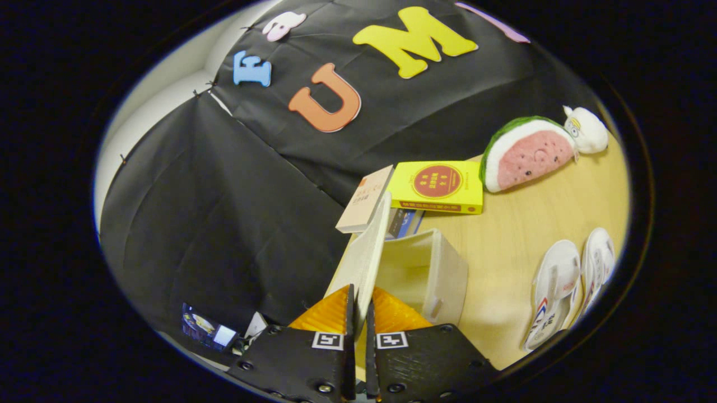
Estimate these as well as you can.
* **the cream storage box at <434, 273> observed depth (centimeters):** 20.4
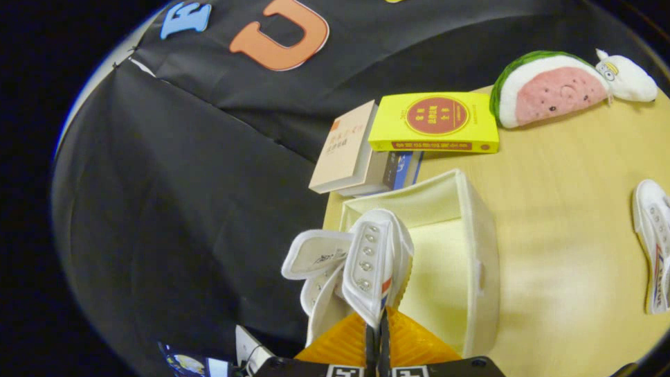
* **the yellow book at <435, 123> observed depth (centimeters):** 40.5
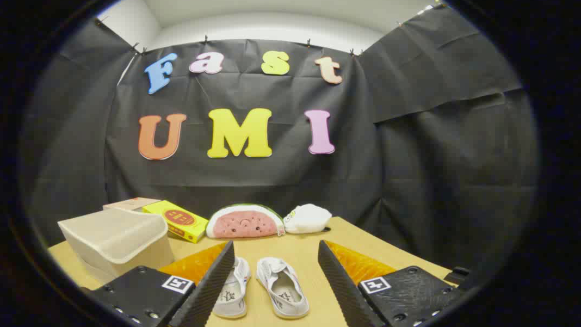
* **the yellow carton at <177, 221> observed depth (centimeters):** 51.7
